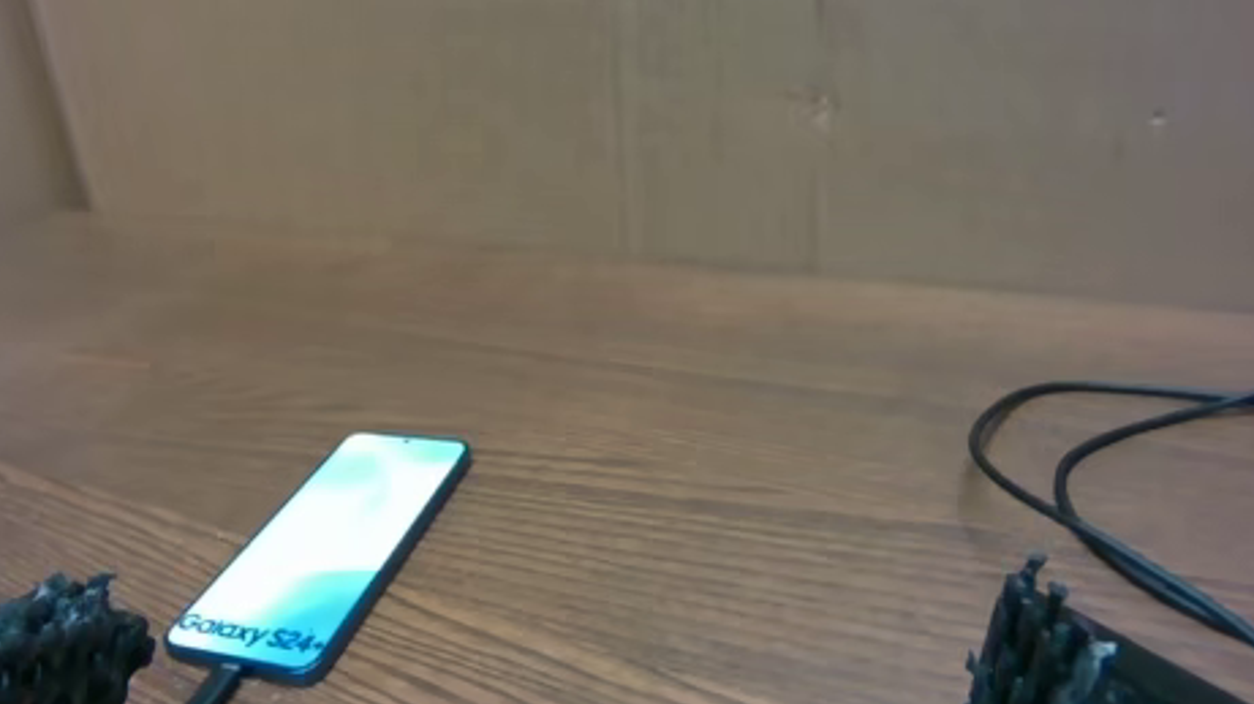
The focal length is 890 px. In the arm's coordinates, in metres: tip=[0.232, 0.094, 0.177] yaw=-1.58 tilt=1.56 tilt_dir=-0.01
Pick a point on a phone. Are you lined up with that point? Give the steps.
Phone: at (273, 621)
Going straight down, the gripper lands: below the image
Offset right in the image ≈ -0.139 m
Offset up in the image ≈ 0.203 m
Image right, in the arm's axes = (cos(yaw), sin(yaw)) = (cos(-1.58), sin(-1.58)) = (-0.009, -1.000)
Image up, in the arm's axes = (-sin(yaw), cos(yaw)) = (1.000, -0.009)
Move = offset right * image right + offset up * image up = -0.139 * (-0.009, -1.000) + 0.203 * (1.000, -0.009) = (0.204, 0.137) m
New position = tip + move = (0.232, 0.094) + (0.204, 0.137) = (0.436, 0.231) m
Distance to move = sqrt(0.204^2 + 0.137^2) = 0.246 m
Lined up (within 0.02 m)? 0.246 >= 0.02, so no
